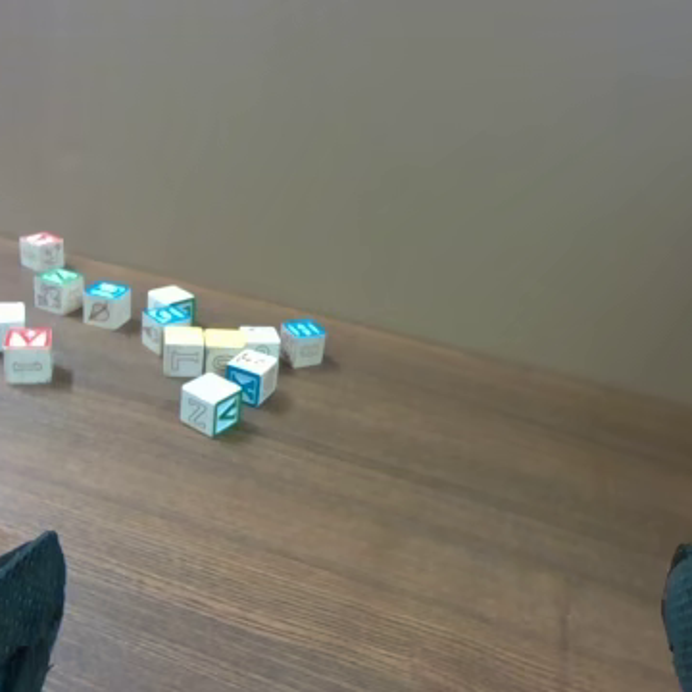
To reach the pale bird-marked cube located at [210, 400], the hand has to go left.
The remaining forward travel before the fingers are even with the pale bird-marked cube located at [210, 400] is 294 mm.
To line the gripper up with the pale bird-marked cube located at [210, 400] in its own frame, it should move 106 mm to the left and 138 mm down.
